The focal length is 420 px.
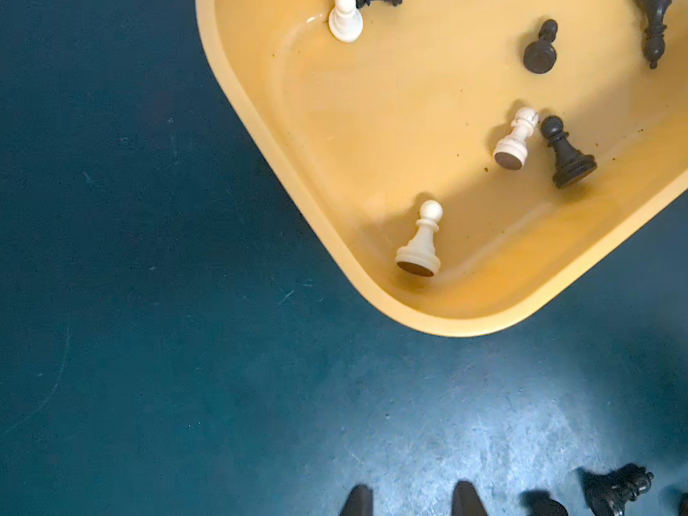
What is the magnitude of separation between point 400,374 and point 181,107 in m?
0.155

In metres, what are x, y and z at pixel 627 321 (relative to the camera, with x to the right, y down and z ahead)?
(0.149, 0.031, 0.200)

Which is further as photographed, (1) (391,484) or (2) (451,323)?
(1) (391,484)

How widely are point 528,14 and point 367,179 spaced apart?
4.47 inches

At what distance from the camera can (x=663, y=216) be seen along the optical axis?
20.1 centimetres

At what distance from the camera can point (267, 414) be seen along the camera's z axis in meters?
0.204

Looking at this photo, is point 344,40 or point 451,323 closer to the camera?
point 451,323

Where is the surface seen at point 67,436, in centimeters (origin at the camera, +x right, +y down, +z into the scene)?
(-12.0, 7.5, 20.7)

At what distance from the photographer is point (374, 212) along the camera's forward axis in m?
0.203

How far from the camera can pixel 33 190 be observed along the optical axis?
8.35 inches

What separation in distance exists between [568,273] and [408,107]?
0.358 ft

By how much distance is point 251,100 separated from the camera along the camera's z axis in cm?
14.4

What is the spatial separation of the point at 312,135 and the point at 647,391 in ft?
0.690

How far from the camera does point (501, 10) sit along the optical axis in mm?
206

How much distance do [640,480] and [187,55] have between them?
0.964ft

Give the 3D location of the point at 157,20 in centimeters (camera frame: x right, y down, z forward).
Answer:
(-8.2, -10.1, 21.3)

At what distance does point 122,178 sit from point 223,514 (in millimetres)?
151

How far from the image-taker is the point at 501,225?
0.201 m

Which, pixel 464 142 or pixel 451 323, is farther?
pixel 464 142

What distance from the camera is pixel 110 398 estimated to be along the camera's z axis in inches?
8.16

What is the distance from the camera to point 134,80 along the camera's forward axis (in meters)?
0.213
